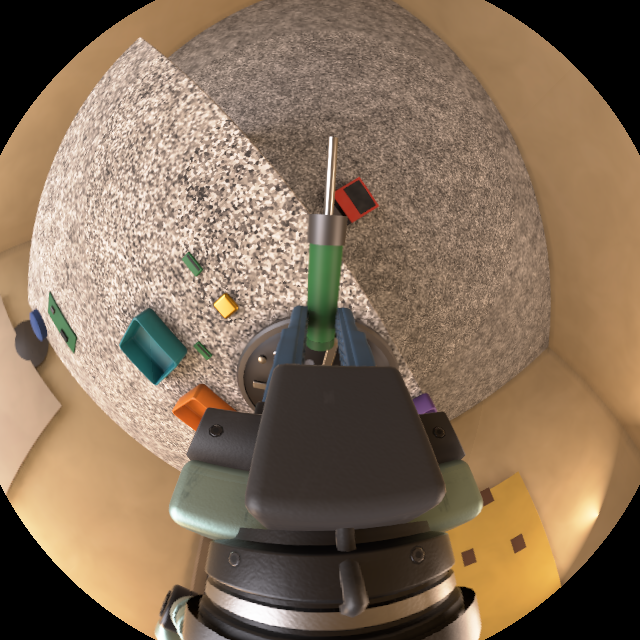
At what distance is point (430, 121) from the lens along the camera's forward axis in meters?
0.66

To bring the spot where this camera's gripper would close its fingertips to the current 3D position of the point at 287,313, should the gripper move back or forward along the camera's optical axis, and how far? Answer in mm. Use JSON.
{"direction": "forward", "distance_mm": 136}

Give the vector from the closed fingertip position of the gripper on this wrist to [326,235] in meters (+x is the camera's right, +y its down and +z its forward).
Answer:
(0.003, -0.051, -0.038)

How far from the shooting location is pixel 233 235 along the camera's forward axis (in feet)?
0.83

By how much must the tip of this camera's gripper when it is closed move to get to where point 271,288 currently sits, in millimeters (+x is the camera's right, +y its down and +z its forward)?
(-68, -40, 119)

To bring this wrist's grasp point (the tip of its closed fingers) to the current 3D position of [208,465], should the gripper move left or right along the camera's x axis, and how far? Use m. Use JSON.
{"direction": "left", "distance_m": 0.030}

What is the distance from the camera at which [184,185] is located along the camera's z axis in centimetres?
21.6

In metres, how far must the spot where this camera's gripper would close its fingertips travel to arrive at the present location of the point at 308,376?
0.12

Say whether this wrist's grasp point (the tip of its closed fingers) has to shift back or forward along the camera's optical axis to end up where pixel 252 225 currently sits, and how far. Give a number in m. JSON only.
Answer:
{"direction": "forward", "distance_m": 0.080}

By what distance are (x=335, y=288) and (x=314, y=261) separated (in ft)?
0.08

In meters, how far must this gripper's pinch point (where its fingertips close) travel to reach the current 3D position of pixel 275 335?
0.15

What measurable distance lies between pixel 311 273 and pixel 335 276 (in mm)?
17

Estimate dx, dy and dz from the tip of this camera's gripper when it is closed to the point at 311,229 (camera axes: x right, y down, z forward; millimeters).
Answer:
(-7, -56, -35)

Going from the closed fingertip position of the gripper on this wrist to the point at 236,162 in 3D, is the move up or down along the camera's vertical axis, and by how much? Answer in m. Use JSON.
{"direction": "up", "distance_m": 0.196}

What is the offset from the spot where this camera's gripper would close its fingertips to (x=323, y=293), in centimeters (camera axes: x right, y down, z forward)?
(0.1, -1.6, -1.8)

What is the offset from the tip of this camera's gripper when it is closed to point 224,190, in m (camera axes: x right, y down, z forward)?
(-0.124, -0.163, 0.057)

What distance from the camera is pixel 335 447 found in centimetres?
3.1

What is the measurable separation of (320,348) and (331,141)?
154mm

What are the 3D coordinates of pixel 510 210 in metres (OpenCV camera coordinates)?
(1.147, -0.659, 0.826)

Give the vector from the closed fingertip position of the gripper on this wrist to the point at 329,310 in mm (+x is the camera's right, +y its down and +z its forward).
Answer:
(5, -4, -11)
